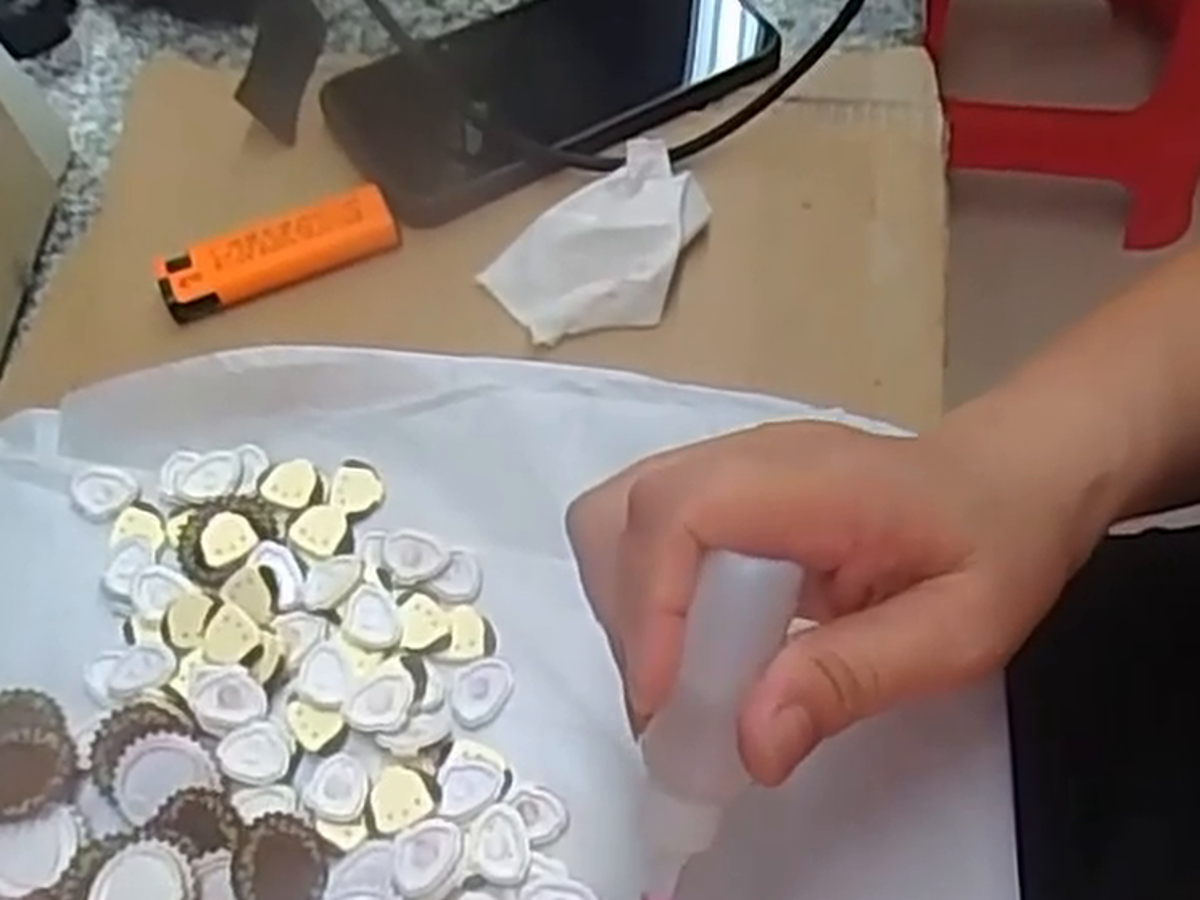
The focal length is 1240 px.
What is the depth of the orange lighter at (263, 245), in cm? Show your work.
Endpoints: (160, 293), (392, 213)
Real size ≈ 8.3 cm
Size in the image = sqrt((392 - 160)^2 + (293 - 213)^2) = 245 px
Depth = focal length * real size / size in the image = 1240 * 8.3 / 245 = 42.0 cm
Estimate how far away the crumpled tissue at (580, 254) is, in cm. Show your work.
Endpoints: (525, 332), (697, 181)
Real size ≈ 7.5 cm
Size in the image = sqrt((697 - 525)^2 + (332 - 181)^2) = 229 px
Depth = focal length * real size / size in the image = 1240 * 7.5 / 229 = 40.6 cm
